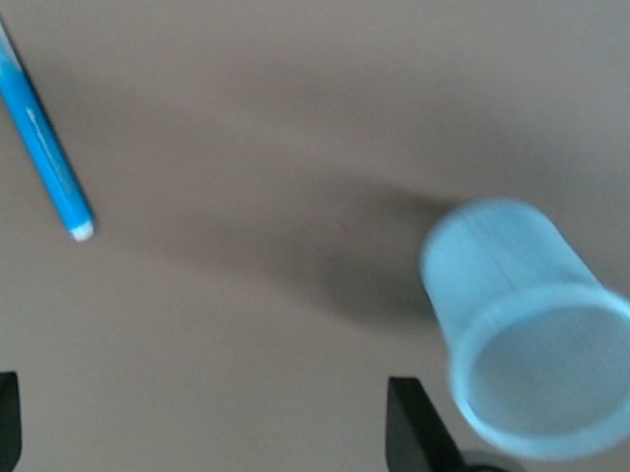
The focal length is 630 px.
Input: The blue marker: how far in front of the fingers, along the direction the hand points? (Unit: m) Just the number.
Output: 0.185
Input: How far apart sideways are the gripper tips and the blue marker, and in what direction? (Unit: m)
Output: left: 0.105
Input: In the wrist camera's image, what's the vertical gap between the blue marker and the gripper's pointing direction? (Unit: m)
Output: up: 0.060
